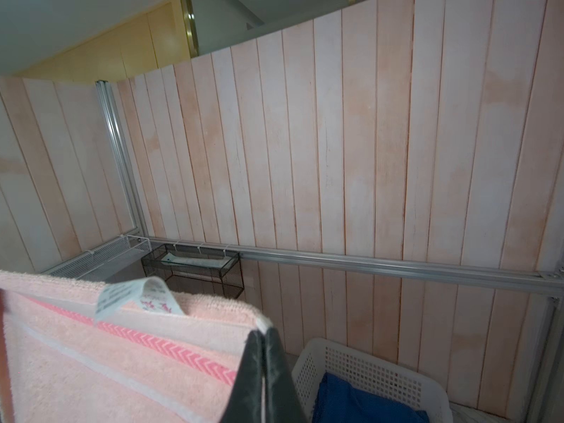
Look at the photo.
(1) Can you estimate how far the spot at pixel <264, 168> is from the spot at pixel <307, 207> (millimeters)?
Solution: about 166 mm
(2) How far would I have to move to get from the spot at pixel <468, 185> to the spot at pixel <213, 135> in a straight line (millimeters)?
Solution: about 664 mm
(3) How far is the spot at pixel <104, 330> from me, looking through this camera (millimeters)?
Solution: about 152 mm
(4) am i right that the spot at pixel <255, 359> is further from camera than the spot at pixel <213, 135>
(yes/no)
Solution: no
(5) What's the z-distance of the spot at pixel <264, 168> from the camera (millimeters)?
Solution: about 700 mm
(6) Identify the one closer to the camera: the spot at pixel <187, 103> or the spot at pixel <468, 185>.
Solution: the spot at pixel <468, 185>
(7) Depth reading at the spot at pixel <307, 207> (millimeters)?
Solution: about 691 mm
